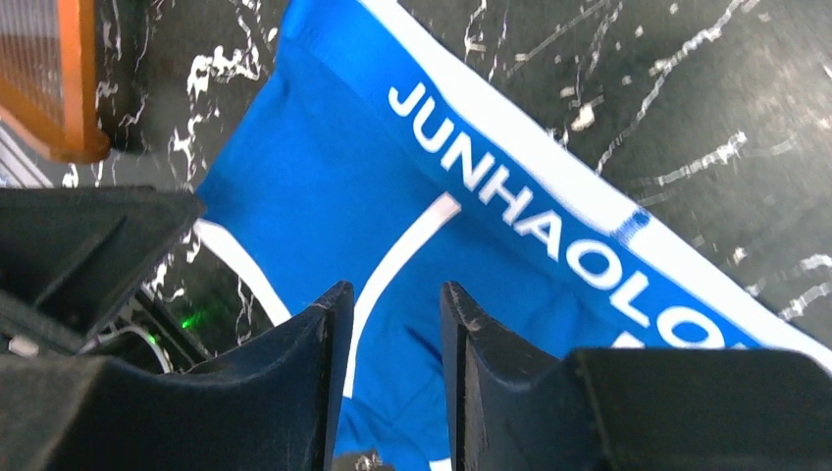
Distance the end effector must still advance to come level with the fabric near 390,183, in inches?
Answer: 2.5 inches
